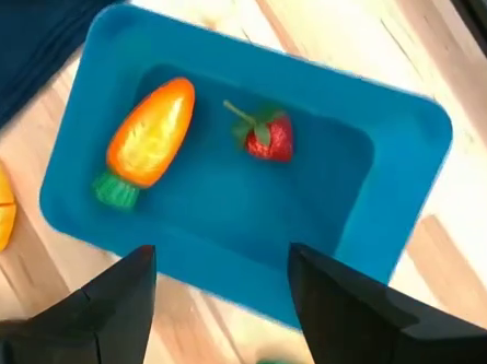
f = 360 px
In this camera frame, the fingers aim at the small strawberry at (x=268, y=139) once they move up.
The along-axis distance from the fingertips to the small strawberry at (x=268, y=139) works out to 109 mm.
Relative to the jaws and in their own frame, the carrot at (x=148, y=134) is 37 mm left, 17 mm up and 110 mm forward.
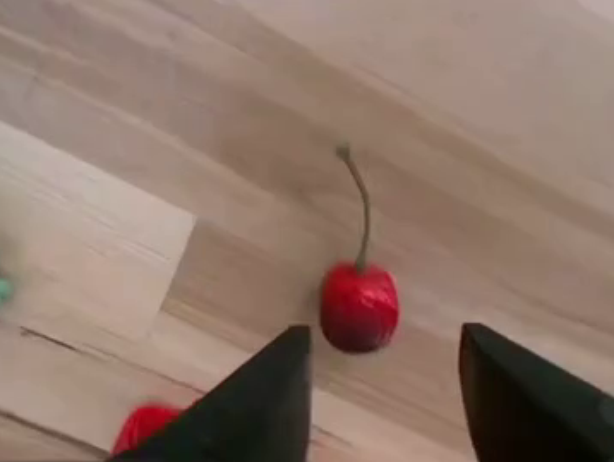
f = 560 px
The along-axis distance from the fingertips to the small glossy red cherry at (x=357, y=306) works out to 27 mm.
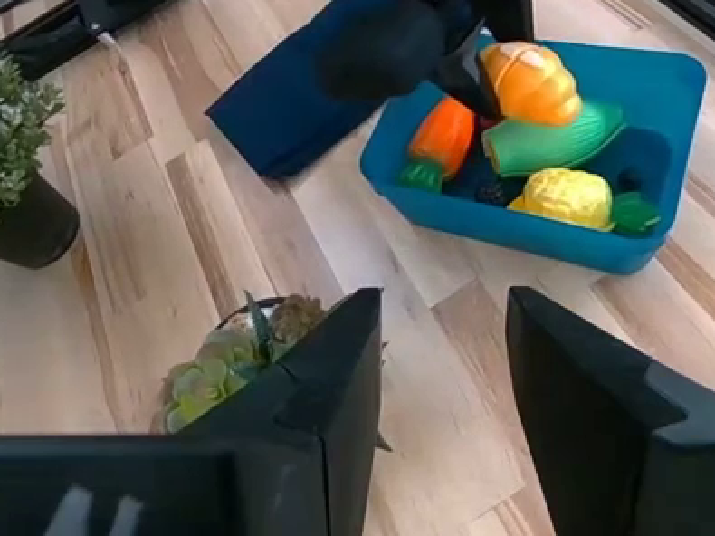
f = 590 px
The along-axis distance from the fingertips to the orange carrot at (x=442, y=129) works out to 306 mm.
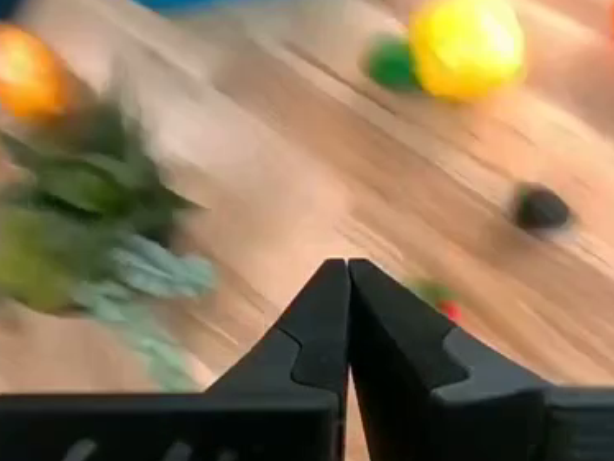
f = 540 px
The along-axis distance from the fingertips to the lemon at (x=468, y=40) works out to 157 mm.
